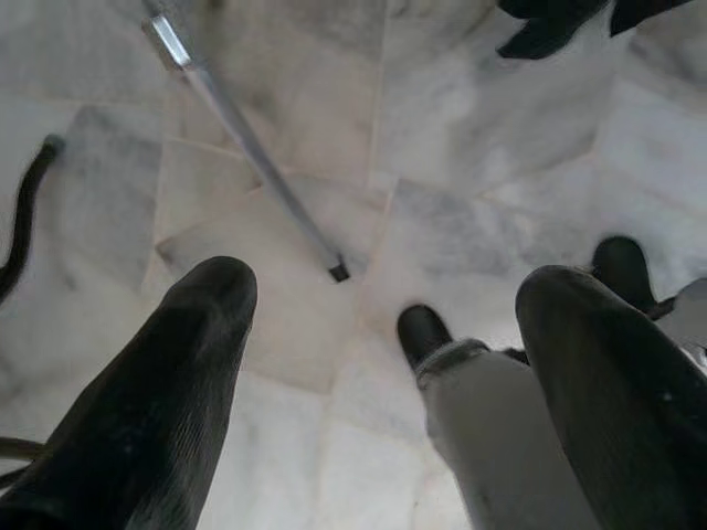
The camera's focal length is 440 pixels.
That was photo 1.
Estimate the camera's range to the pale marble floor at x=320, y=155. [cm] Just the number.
64.0
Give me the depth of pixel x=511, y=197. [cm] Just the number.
61.6
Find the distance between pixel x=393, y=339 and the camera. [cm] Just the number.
63.0
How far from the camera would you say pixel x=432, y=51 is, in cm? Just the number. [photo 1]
62.6
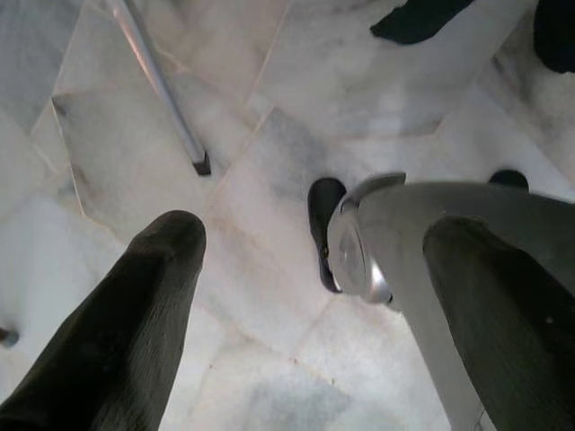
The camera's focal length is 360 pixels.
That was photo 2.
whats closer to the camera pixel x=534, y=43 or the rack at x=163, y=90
rack at x=163, y=90
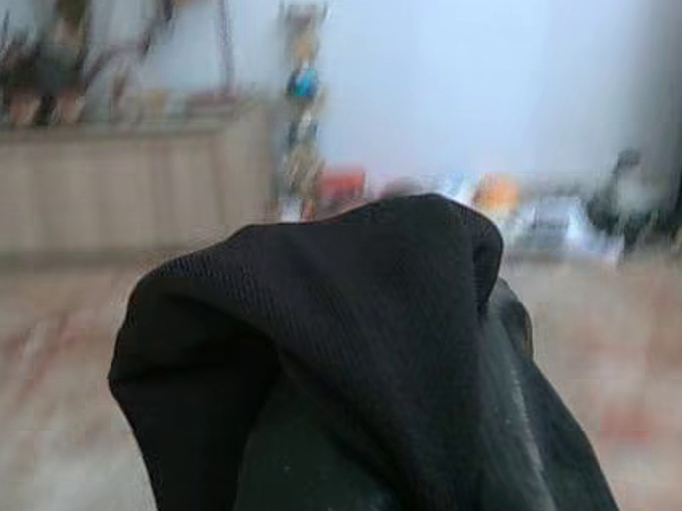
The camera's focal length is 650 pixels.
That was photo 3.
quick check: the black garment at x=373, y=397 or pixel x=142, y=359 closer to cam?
black garment at x=373, y=397
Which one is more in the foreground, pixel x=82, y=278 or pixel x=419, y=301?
pixel x=419, y=301
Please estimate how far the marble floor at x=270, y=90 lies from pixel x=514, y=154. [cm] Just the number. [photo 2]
41.4
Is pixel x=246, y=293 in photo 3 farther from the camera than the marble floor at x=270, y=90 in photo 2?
Nope
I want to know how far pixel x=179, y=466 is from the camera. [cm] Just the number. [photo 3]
9.0
